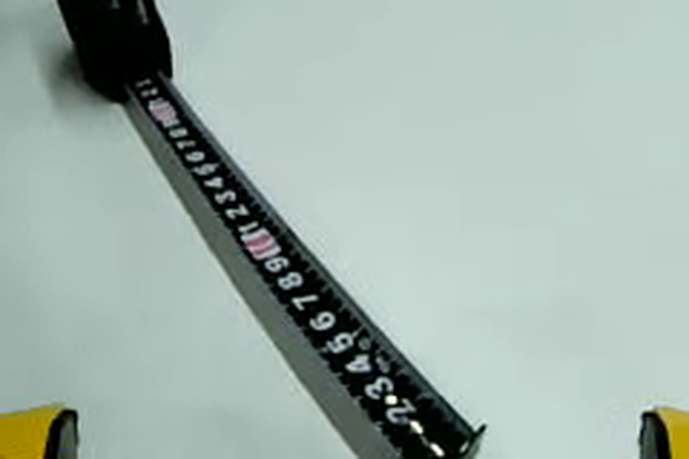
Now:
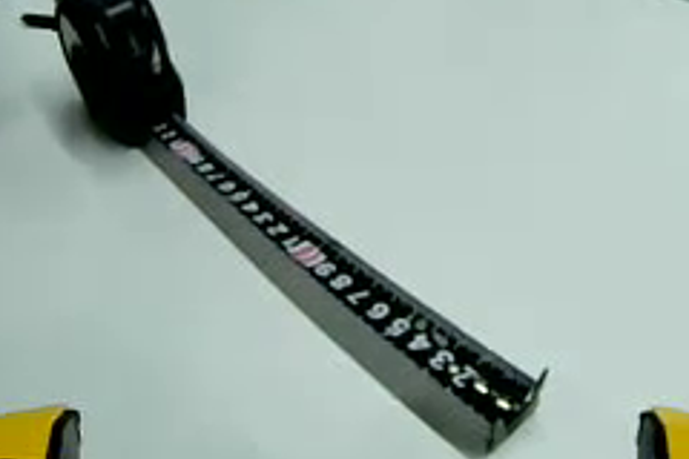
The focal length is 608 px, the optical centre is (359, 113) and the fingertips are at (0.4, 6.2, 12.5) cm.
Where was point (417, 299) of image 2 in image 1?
[365, 314]
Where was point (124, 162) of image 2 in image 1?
[105, 116]
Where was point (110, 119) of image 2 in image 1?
[92, 71]
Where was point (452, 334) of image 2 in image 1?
[395, 359]
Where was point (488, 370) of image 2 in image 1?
[428, 408]
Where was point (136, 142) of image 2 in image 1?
[117, 97]
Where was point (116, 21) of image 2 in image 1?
out of view
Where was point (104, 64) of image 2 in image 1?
[88, 14]
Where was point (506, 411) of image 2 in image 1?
[439, 458]
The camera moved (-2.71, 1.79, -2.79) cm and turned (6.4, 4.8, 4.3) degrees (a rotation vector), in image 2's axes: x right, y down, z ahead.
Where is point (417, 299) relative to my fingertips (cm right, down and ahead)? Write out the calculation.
Same point in image 1: (365, 314)
Lens distortion: small
Corrected for the turn = (365, 314) rotated by (-6.4, -4.8, -4.3) degrees = (332, 394)
Disparity in y = 394 - 299 = 95 px
Pixels from centre = 394 - 113 = 281 px
Depth = (focal length * move down - pixels from centre * move ahead) / disparity = (608 * 1.79 - 281 * (-2.79)) / 95 = (1088.32 - (-783.99)) / 95 = 1872.31 / 95 = 19.7 cm
Right of the camera ~ 1.9 cm
Down from the camera ~ 6.3 cm
Offset = (right, down, depth) - fingertips = (1.9, 6.3, 19.7) - (0.4, 6.2, 12.5) = (1.5, 0.1, 7.2) cm
Between the fingers? no
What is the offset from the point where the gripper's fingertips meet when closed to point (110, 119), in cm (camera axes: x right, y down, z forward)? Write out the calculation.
Same point in image 1: (92, 71)
Lens distortion: noticeable, but triangulation still works here
Corrected for the turn = (92, 71) rotated by (-6.4, -4.8, -4.3) degrees = (29, 162)
Disparity in x = 29 - 110 = -81 px
Pixels from centre = 29 - 359 = -330 px
Depth = (focal length * move right - pixels from centre * move ahead) / disparity = (608 * (-2.71) - (-330) * (-2.79)) / (-81) = (-1647.68 - 920.7) / (-81) = -2568.38 / (-81) = 31.7 cm
Right of the camera ~ -13.8 cm
Down from the camera ~ 0.3 cm
Offset = (right, down, depth) - fingertips = (-13.8, 0.3, 31.7) - (0.4, 6.2, 12.5) = (-14.2, -5.9, 19.2) cm
Between the fingers? no
